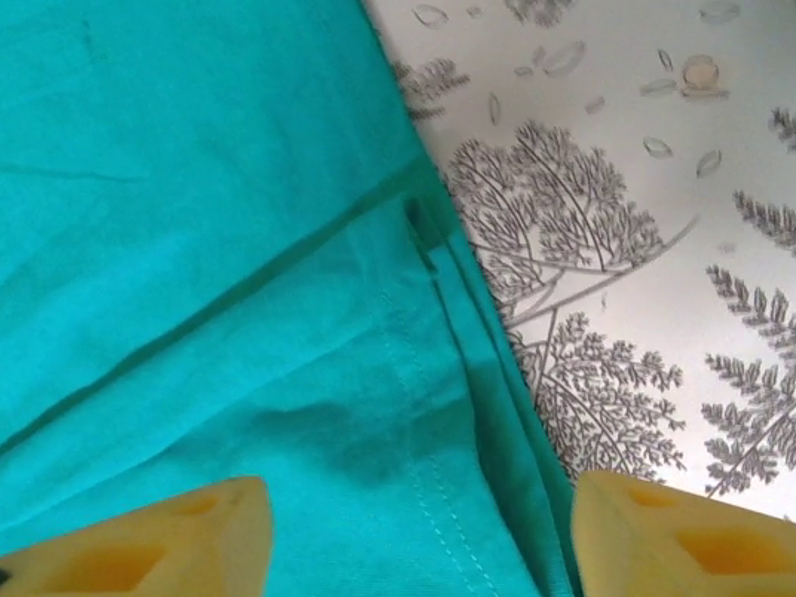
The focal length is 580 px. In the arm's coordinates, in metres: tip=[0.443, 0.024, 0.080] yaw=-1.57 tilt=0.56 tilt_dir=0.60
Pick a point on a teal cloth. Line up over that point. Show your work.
Teal cloth: at (208, 276)
Going straight down, the gripper lands at: (500, 417)
Offset right in the picture ≈ -0.089 m
Offset up in the picture ≈ 0.039 m
Picture right, in the arm's axes = (cos(yaw), sin(yaw)) = (cos(-1.57), sin(-1.57)) = (0.001, -1.000)
Picture up, in the arm's axes = (-sin(yaw), cos(yaw)) = (1.000, 0.001)
Move = offset right × picture right + offset up × picture up = -0.089 × (0.001, -1.000) + 0.039 × (1.000, 0.001) = (0.039, 0.089) m
Target = tip + move = (0.443, 0.024) + (0.039, 0.089) = (0.482, 0.113) m
Length of the move = √(0.039² + 0.089²) = 0.097 m
Lined up already (within 0.02 m)? 0.097 ≥ 0.02, so no
